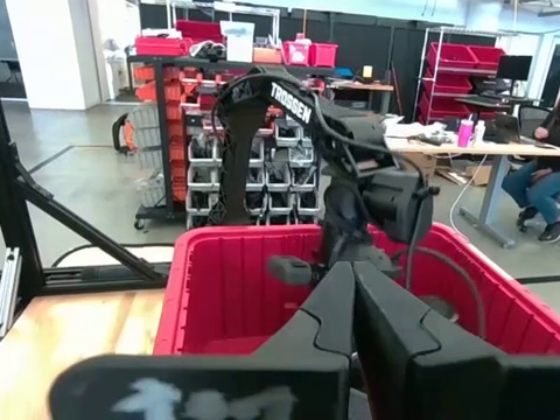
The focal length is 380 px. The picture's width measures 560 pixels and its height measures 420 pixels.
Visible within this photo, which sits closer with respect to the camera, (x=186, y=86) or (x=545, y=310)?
(x=545, y=310)

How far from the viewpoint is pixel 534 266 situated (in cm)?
245.1

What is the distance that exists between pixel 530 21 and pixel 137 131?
5.197 meters

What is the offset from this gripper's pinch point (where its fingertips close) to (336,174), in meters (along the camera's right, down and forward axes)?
(0.050, -0.063, 0.354)

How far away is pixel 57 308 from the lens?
2.356 feet

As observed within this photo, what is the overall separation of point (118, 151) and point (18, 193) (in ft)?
12.776

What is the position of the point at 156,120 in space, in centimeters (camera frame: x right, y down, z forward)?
(-79.1, -57.9, 251.9)

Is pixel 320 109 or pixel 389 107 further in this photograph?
pixel 389 107

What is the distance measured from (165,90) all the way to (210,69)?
44.8 cm

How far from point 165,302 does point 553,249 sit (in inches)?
125.07

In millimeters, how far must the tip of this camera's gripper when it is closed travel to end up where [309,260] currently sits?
495

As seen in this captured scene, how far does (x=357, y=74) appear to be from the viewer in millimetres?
4206

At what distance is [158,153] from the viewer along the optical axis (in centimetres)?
260.2

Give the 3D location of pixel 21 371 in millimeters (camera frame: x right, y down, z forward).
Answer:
(-379, 238, 584)

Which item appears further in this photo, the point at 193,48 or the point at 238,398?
the point at 193,48

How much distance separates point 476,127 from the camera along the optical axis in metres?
2.355

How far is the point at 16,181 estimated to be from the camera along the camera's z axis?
665mm

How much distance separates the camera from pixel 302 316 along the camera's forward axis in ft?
0.229

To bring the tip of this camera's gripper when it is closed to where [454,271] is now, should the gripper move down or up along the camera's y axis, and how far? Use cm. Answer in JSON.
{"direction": "down", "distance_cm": 7.5}

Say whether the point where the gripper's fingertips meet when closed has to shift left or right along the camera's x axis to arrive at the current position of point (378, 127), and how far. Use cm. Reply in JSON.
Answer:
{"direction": "right", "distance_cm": 10.2}

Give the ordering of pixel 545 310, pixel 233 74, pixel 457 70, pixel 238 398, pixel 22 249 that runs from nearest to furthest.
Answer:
pixel 238 398 → pixel 545 310 → pixel 22 249 → pixel 233 74 → pixel 457 70

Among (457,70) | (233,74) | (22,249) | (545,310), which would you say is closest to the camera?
(545,310)

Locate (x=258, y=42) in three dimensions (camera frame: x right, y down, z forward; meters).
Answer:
(-0.118, -0.948, 2.149)

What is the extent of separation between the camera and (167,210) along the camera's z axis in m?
2.712

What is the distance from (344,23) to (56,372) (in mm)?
4291

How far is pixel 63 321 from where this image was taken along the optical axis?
2.246 ft

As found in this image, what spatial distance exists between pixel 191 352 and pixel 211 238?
0.185 m
